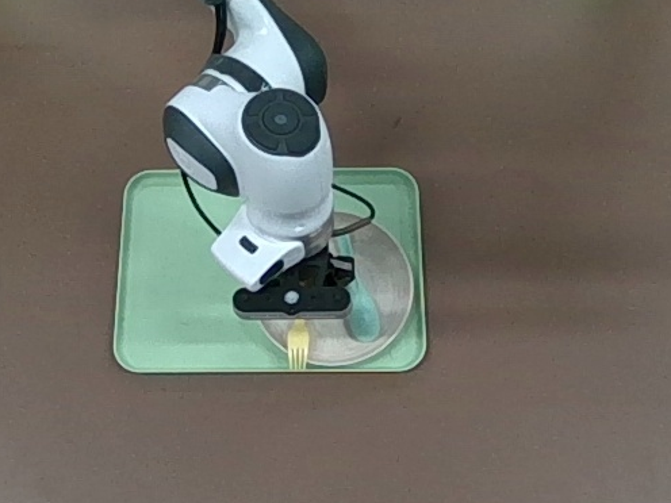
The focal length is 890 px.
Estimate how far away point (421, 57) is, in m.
1.241
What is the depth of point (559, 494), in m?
1.029
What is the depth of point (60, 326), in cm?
111.6
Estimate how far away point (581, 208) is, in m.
1.155
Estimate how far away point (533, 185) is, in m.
1.169
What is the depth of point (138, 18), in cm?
127.1
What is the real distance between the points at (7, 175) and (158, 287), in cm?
26.7
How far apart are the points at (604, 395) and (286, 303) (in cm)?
43.2
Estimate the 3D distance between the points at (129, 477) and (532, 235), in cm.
58.2
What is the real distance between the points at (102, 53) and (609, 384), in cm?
80.2
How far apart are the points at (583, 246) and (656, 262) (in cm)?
9.2
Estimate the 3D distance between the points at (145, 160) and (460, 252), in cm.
43.2
